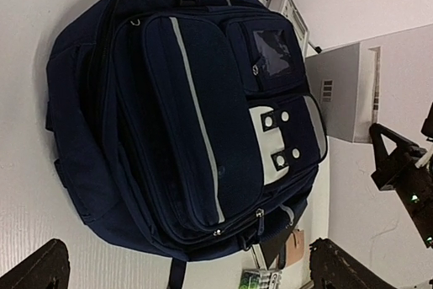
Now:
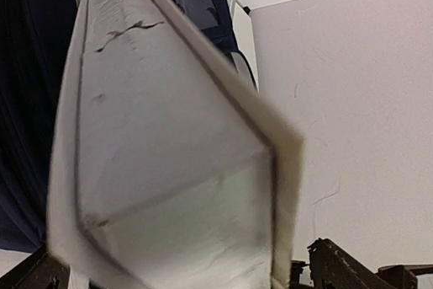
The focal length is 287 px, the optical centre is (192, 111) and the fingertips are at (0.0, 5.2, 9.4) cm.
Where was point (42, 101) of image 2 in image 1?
[161, 134]
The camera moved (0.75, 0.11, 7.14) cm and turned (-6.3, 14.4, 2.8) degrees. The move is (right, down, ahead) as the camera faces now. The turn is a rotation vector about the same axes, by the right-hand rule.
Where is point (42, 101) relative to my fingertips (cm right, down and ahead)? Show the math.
In image 1: (161, 134)
Lens distortion: too large to triangulate
Estimated depth ≈ 16.9 cm
Right of the camera ≈ -9.8 cm
Down from the camera ≈ -0.7 cm
Offset = (right, down, depth) − fingertips = (-9.8, -0.7, 16.9) − (0.0, 5.2, 9.4) = (-9.8, -5.9, 7.5) cm
Would closing now pinch that exact spot? no
